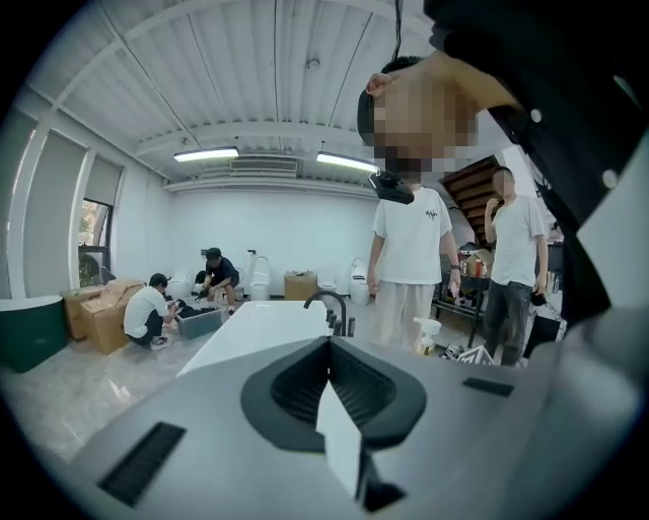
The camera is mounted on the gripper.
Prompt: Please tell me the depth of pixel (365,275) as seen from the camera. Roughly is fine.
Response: 12 ft

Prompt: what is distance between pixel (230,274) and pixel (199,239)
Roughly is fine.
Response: 6 ft

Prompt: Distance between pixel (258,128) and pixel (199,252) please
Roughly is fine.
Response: 9 ft

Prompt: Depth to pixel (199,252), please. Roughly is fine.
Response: 10 ft

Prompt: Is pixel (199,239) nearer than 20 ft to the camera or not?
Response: Yes

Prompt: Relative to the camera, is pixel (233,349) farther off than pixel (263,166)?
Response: No

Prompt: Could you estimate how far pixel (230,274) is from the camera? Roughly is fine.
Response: 7 ft

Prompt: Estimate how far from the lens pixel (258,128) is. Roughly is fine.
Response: 5 ft

